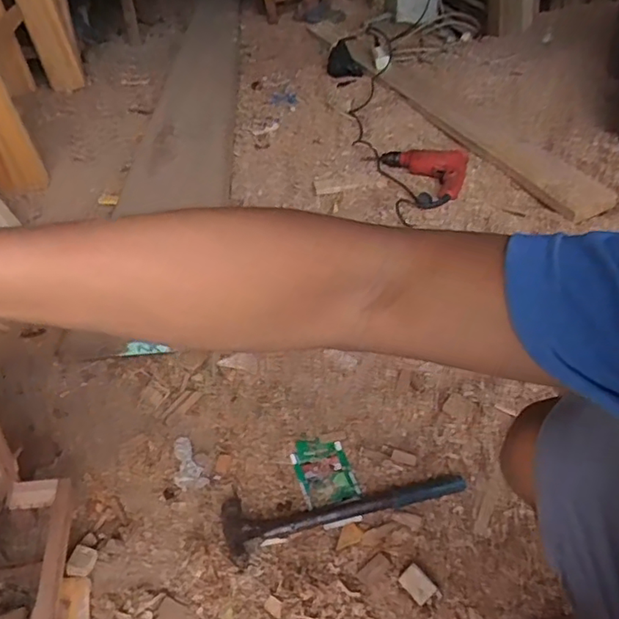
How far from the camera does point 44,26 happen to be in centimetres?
231.4

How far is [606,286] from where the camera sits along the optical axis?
0.24m

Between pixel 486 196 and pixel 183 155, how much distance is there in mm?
877

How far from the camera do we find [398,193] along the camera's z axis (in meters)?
1.49

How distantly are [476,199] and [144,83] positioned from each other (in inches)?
68.13

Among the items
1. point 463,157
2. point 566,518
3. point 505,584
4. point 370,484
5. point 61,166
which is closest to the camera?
point 566,518

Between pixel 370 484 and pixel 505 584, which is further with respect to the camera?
pixel 370 484

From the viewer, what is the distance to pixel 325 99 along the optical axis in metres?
2.16

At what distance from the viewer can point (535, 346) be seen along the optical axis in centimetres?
25.1

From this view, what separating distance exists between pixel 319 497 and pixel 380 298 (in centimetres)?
61.5

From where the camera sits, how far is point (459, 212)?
55.28 inches

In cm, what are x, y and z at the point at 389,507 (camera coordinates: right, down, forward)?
(11.2, 27.7, 80.2)

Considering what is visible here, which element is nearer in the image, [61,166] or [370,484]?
[370,484]

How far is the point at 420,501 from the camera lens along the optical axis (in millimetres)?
803

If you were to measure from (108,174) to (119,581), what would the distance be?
1.28m

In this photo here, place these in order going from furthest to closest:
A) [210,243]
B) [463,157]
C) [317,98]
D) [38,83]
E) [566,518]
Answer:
1. [38,83]
2. [317,98]
3. [463,157]
4. [566,518]
5. [210,243]

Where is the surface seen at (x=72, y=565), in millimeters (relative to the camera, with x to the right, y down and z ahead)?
(-306, 331, 745)

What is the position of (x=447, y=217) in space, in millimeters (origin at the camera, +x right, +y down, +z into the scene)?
(339, -226, 1412)

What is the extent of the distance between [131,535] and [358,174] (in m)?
1.14

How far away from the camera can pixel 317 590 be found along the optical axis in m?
0.72

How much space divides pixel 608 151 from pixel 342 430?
1.11m

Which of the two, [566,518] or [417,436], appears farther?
[417,436]

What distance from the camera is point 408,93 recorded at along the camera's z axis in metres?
2.08
